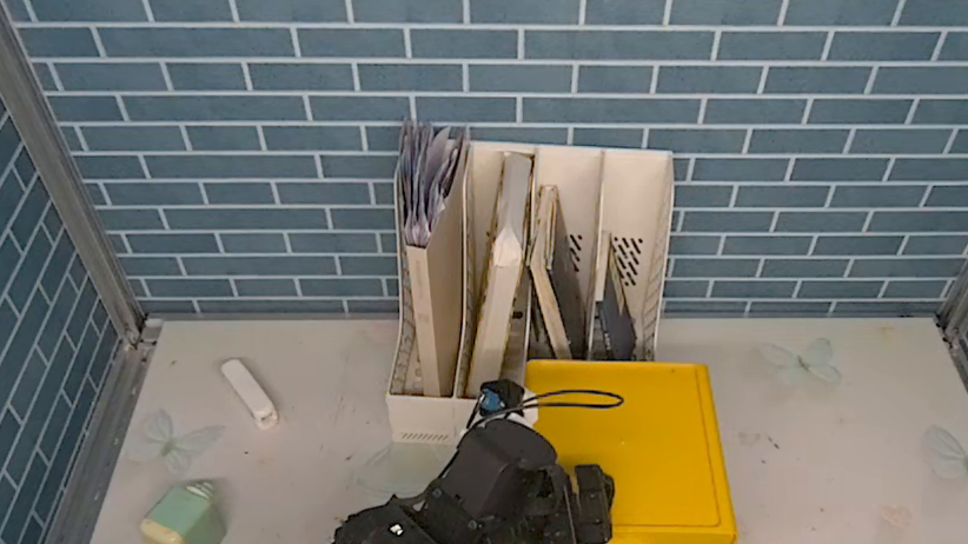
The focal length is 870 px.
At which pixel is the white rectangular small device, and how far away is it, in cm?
(263, 412), 109.5 cm
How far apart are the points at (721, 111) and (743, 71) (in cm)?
5.2
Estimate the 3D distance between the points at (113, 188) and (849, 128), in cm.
92.1
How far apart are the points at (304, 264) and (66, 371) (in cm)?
33.4
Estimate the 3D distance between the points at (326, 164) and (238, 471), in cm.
39.8
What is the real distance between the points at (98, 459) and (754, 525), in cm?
83.0
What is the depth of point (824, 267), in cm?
121.0
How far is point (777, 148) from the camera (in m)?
1.06
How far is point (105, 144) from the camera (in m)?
1.05
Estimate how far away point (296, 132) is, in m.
1.04
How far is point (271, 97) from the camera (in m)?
1.01
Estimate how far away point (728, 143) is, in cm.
105.6
